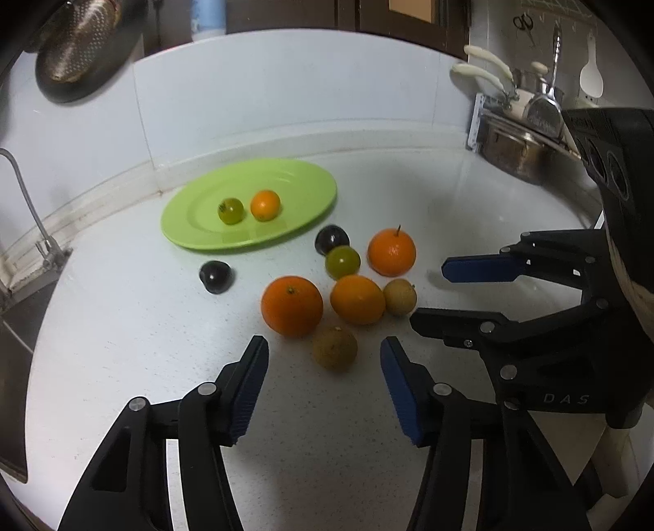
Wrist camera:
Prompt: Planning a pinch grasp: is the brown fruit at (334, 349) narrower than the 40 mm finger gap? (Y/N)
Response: Y.

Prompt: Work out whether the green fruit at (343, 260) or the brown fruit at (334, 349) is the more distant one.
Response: The green fruit.

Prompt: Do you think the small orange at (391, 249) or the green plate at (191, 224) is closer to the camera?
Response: The small orange.

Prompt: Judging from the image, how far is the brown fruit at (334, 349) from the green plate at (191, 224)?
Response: 20.6 cm.

